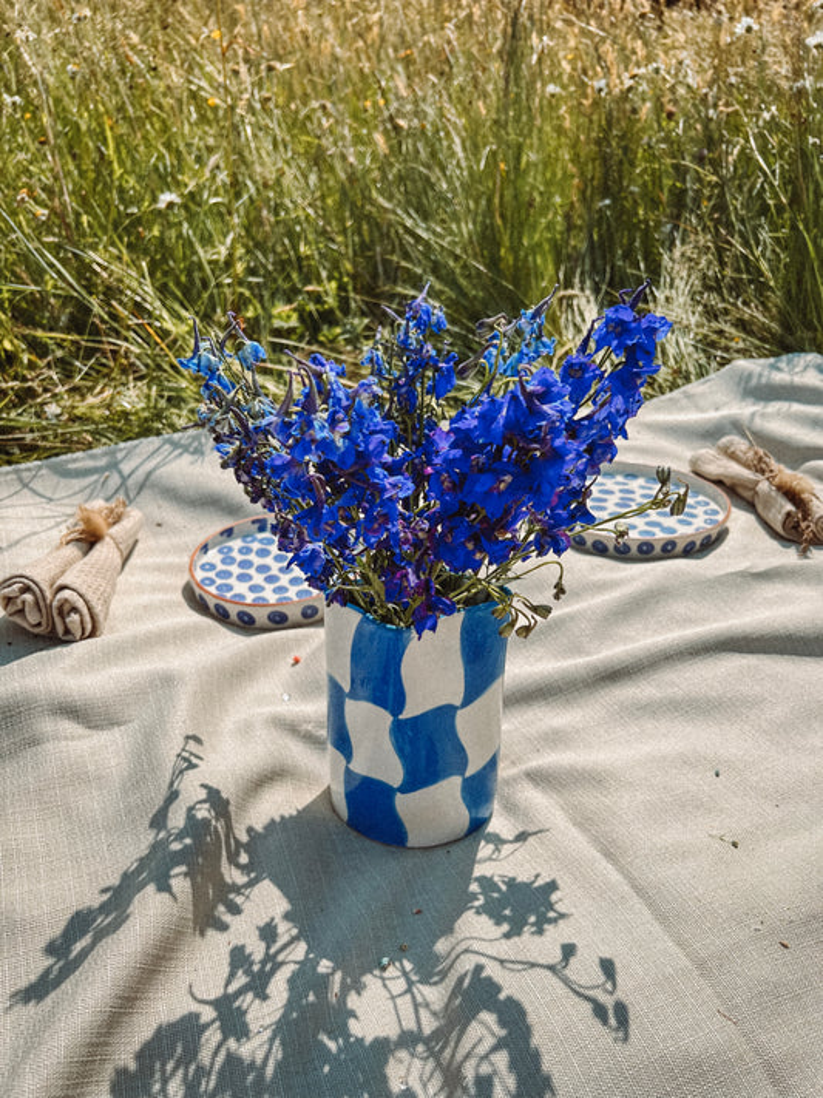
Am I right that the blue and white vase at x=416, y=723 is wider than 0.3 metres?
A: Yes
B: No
B
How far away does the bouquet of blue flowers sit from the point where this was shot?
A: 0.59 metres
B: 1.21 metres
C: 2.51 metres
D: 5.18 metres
B
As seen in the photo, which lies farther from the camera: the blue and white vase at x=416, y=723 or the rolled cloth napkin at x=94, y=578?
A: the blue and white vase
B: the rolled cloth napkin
B
